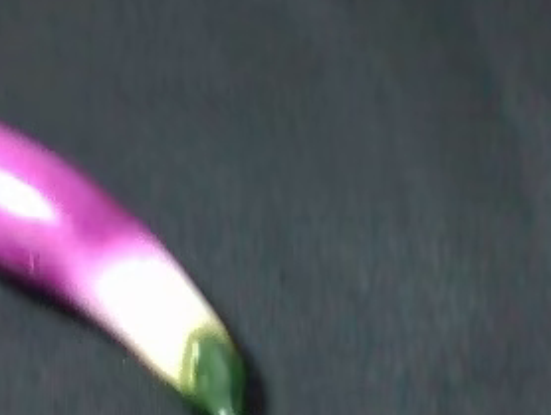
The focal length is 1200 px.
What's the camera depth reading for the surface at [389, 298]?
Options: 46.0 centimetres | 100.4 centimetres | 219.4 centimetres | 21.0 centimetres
46.0 centimetres
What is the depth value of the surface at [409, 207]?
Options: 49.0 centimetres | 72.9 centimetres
49.0 centimetres
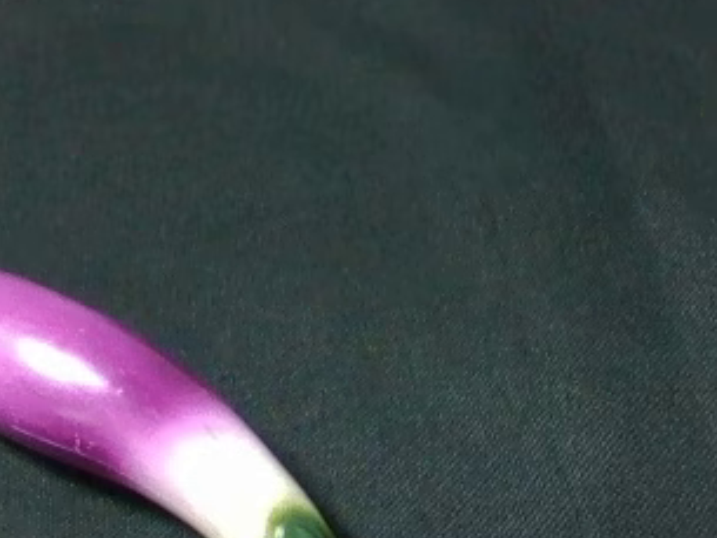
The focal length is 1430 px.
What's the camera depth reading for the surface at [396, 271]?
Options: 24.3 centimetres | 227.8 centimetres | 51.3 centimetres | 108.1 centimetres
51.3 centimetres
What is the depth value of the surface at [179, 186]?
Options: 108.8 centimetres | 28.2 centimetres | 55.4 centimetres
55.4 centimetres
